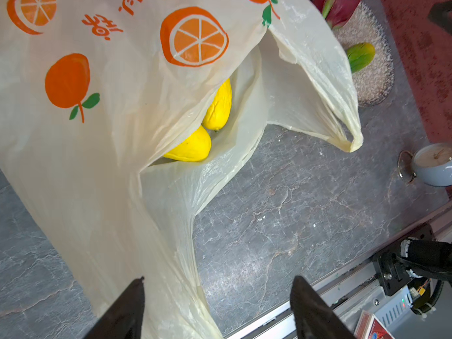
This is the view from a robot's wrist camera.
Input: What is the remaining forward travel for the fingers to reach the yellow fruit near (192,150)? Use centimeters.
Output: 18.8
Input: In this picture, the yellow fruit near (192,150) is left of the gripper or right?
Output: left
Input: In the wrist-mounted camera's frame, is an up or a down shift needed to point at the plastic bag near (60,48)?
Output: up
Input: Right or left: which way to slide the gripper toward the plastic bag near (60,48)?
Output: left
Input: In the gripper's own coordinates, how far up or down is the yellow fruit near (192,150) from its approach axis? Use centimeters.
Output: 2.2 down
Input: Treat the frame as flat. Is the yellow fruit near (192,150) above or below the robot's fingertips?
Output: above
